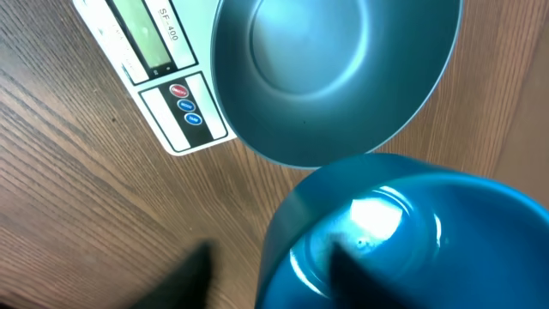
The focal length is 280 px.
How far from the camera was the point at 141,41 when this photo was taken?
20.8 cm

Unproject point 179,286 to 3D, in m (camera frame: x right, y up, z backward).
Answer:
(-0.024, -0.032, -0.068)

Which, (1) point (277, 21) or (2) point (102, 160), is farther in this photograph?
(2) point (102, 160)

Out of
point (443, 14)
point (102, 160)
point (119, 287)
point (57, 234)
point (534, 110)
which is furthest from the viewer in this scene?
point (534, 110)

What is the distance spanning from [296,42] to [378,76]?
7.7cm

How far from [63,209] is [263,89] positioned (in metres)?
0.24

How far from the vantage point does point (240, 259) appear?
16.59 inches

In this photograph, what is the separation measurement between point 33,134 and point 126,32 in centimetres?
12.6

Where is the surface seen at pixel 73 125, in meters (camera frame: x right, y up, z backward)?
(-0.177, 0.026, -0.241)

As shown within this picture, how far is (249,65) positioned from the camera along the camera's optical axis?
0.22 metres

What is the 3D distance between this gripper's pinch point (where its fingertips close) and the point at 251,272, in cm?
38.9

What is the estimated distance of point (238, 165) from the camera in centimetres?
32.3

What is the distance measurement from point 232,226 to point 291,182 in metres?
0.10

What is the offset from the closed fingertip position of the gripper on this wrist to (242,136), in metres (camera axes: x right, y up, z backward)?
(-0.021, 0.046, -0.090)

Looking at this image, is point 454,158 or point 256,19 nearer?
point 256,19

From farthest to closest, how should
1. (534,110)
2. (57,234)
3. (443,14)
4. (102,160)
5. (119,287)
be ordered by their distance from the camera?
(534,110) → (119,287) → (57,234) → (102,160) → (443,14)

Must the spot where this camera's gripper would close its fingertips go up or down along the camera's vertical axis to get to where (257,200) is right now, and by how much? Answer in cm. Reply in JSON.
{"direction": "down", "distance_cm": 2.5}

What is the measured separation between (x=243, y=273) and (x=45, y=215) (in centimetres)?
27.6

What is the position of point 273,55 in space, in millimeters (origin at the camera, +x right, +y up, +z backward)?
(-2, 81, -227)

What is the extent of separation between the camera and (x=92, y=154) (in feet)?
0.85

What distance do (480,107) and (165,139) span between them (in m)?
0.43

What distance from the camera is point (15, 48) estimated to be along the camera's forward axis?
0.657 ft

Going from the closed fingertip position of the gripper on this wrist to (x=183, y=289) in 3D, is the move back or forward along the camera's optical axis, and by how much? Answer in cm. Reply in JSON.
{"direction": "back", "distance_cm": 2.7}

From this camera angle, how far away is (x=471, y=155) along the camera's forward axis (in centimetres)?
46.8

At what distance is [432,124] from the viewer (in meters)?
0.39

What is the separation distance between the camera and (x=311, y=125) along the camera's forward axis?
0.24m

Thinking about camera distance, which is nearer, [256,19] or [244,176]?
[256,19]
